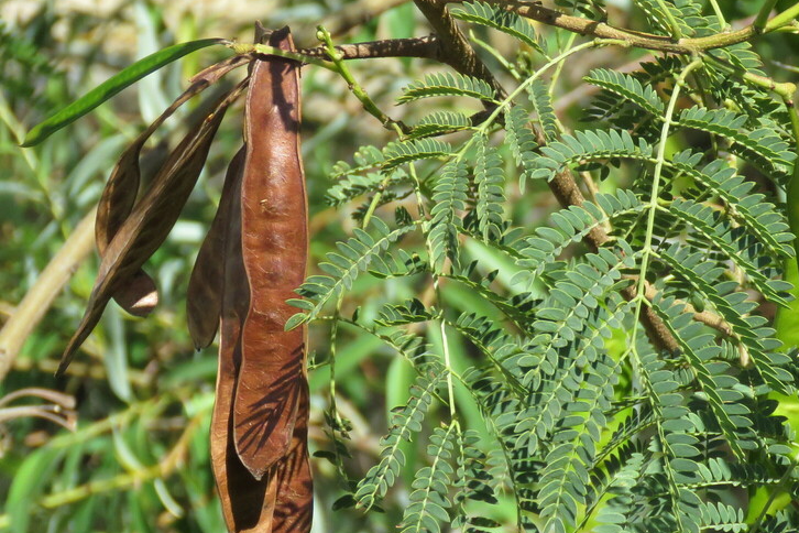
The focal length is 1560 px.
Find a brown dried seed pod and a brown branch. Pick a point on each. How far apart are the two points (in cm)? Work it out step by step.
Brown dried seed pod: at (272, 261), depth ≈ 42.9 cm
Brown branch: at (561, 19), depth ≈ 45.6 cm
Gap in the image plane ≈ 10.7 cm
Depth gap = 45.6 - 42.9 = 2.7 cm
Straight-line distance = √(gap in the image plane² + depth gap²) = √(10.7² + 2.7²) = 11.0 cm
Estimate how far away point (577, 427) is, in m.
0.420
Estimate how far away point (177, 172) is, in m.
0.440
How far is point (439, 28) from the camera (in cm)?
45.8
